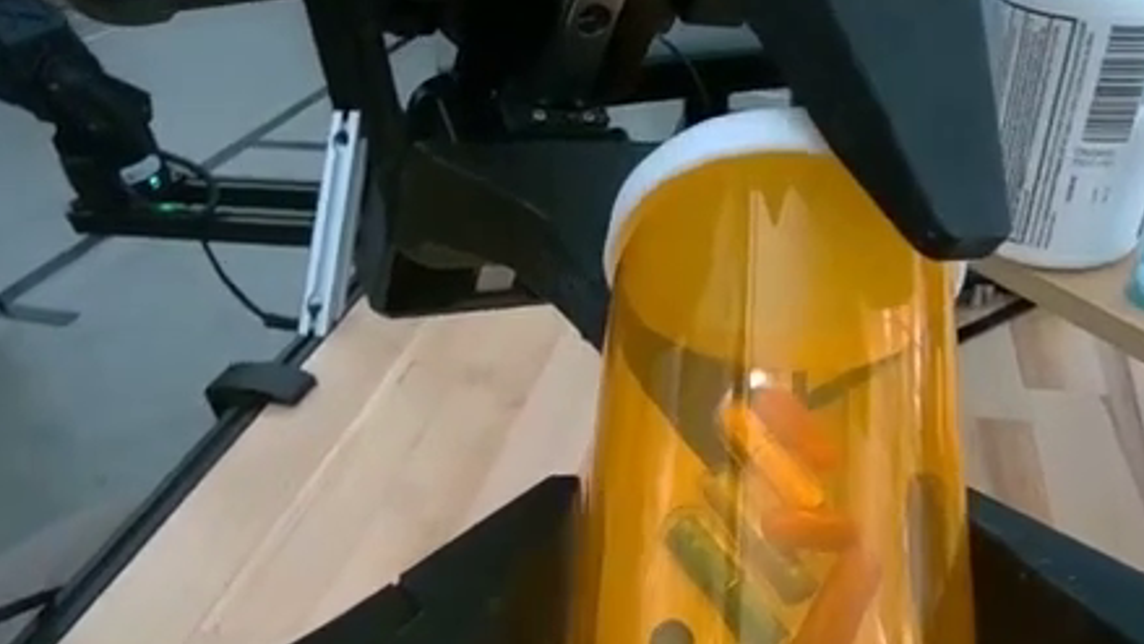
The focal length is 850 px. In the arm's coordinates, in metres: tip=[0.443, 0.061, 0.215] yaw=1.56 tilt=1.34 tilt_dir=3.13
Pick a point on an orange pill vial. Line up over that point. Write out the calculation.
Orange pill vial: pixel (775, 447)
Where the gripper would land: below the image
Offset right in the image ≈ 0.000 m
Offset up in the image ≈ -0.017 m (measured in the arm's xy plane; from this camera angle, the point appears above the landing spot)
Image right, in the arm's axes = (cos(yaw), sin(yaw)) = (cos(1.56), sin(1.56)) = (0.011, 1.000)
Image up, in the arm's axes = (-sin(yaw), cos(yaw)) = (-1.000, 0.011)
Move = offset right × image right + offset up × image up = 0.000 × (0.011, 1.000) + (-0.017) × (-1.000, 0.011) = (0.017, 0.000) m
Goal = tip + move = (0.443, 0.061) + (0.017, 0.000) = (0.460, 0.061) m
Length of the move = √(0.017² + 0.000²) = 0.017 m
Already lined up (within 0.02 m)? 0.017 < 0.02, so yes
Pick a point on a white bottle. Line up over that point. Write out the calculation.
White bottle: pixel (1106, 71)
Where the gripper would land: below the image
Offset right in the image ≈ 0.118 m
Offset up in the image ≈ 0.175 m
Image right, in the arm's axes = (cos(yaw), sin(yaw)) = (cos(1.56), sin(1.56)) = (0.011, 1.000)
Image up, in the arm's axes = (-sin(yaw), cos(yaw)) = (-1.000, 0.011)
Move = offset right × image right + offset up × image up = 0.118 × (0.011, 1.000) + 0.175 × (-1.000, 0.011) = (-0.174, 0.120) m
Goal = tip + move = (0.443, 0.061) + (-0.174, 0.120) = (0.269, 0.181) m
Length of the move = √((-0.174)² + 0.120²) = 0.211 m
Already lined up (within 0.02 m)? 0.211 ≥ 0.02, so no
